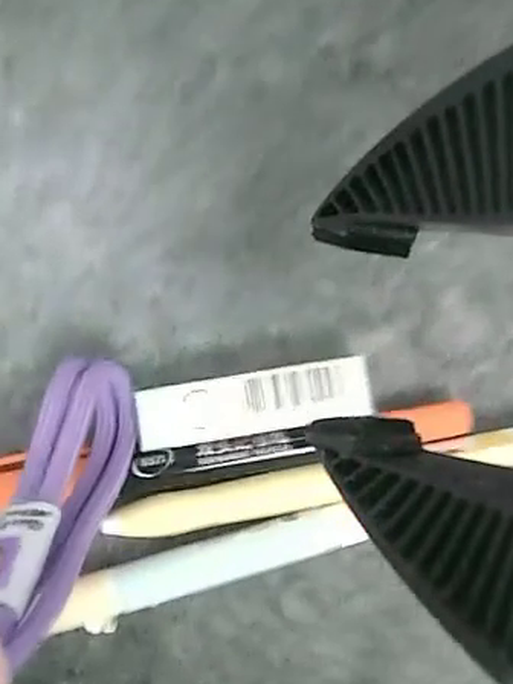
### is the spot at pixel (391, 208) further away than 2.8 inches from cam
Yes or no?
Yes

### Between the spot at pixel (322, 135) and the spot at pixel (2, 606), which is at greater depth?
The spot at pixel (322, 135)

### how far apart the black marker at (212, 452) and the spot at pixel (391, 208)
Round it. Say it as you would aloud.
Four inches

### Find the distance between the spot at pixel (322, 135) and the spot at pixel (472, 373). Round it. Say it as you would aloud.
Three inches

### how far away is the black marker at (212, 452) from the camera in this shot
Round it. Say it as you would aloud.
Seven inches

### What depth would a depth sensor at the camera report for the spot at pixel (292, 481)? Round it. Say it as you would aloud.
Seven inches

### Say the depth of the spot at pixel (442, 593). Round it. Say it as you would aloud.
Four inches

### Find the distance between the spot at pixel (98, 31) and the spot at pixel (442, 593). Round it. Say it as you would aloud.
Seven inches

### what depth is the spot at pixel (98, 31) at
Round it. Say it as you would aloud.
Eight inches

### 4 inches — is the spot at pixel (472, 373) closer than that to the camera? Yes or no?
No

